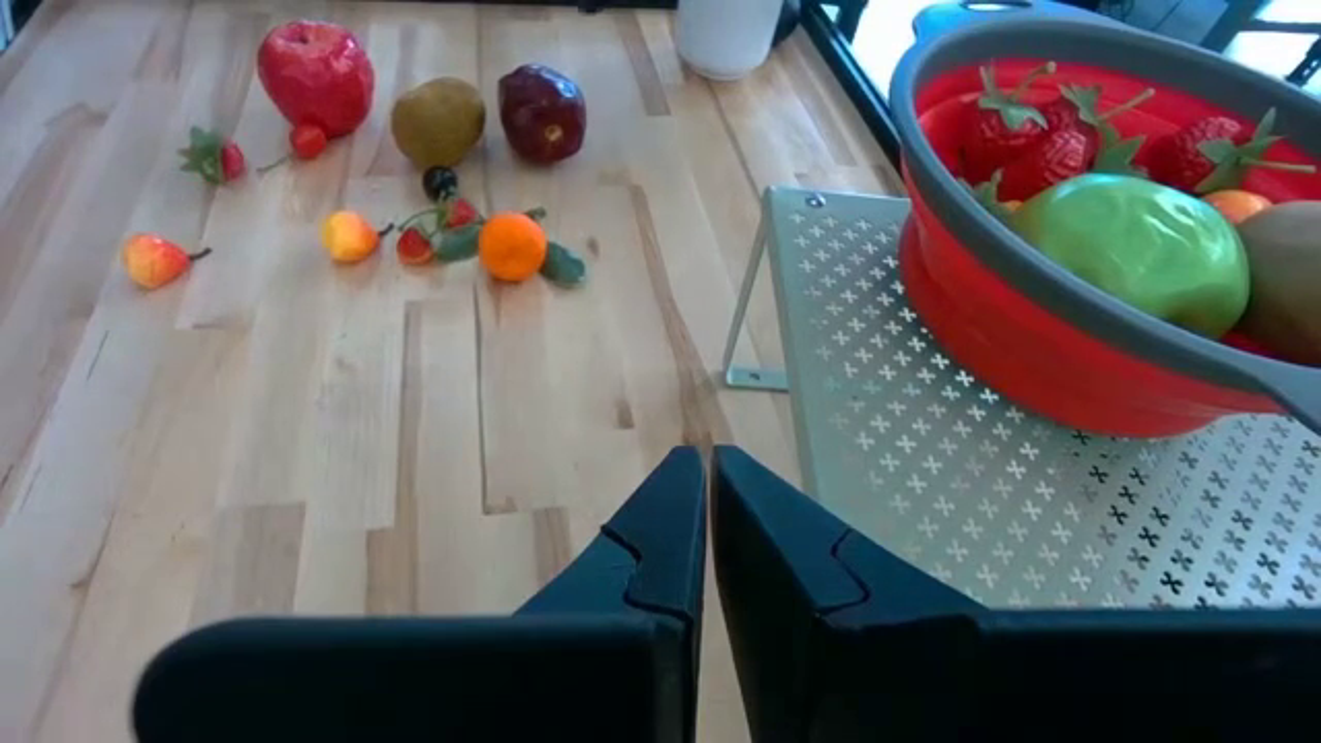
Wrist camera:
Q1. Measuring distance in pixels from the image's bottom edge, which of the orange fruit @ x=510, y=240 or the kiwi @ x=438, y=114 is farther? Answer in JSON.
A1. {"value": "the kiwi"}

Q2. On which side should I place a label so it sits over the kiwi, left or right? Answer in JSON.
A2. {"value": "left"}

Q3. In top-left-origin pixel coordinates, would checking whether the y of the orange fruit @ x=510, y=240 is below the y of the dark red fruit @ x=543, y=106 numerically return true? Answer in JSON.
A3. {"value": "no"}

